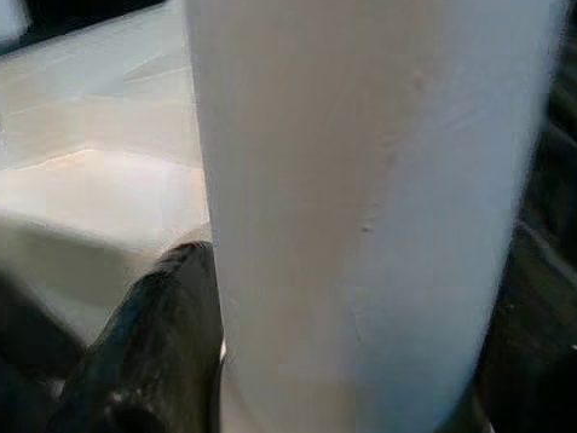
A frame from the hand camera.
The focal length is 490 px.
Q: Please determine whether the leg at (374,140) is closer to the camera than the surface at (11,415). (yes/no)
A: yes
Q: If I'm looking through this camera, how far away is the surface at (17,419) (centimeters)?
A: Looks like 11.2 centimeters.
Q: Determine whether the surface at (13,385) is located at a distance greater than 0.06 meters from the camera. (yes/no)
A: yes
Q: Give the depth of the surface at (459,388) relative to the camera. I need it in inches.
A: Maybe 2.6 inches.
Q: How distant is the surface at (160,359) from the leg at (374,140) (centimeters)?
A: It's about 3.7 centimeters.
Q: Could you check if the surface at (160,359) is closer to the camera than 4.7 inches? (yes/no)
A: yes
